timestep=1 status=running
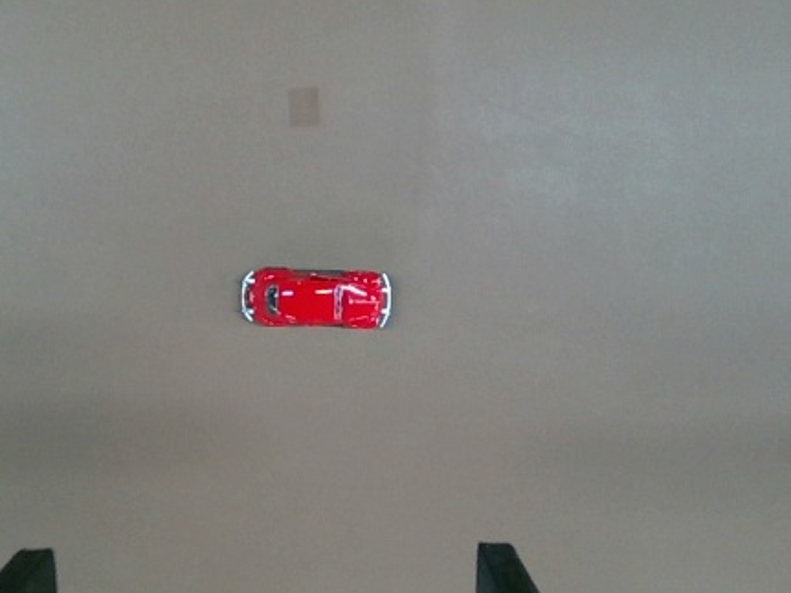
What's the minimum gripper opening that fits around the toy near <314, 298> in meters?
Around 0.043m, I'd say.
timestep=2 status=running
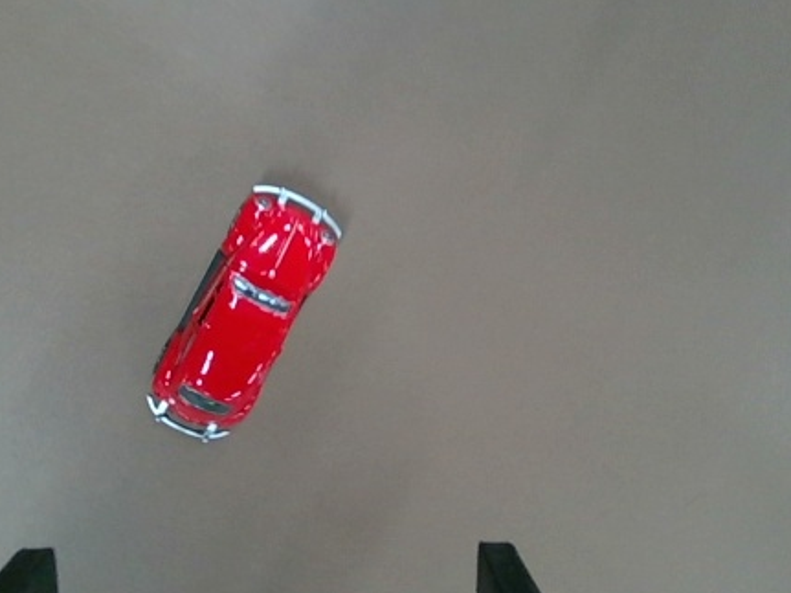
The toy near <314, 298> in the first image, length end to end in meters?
Best guess, 0.119m.
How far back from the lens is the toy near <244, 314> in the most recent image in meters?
About 0.291m from the camera.
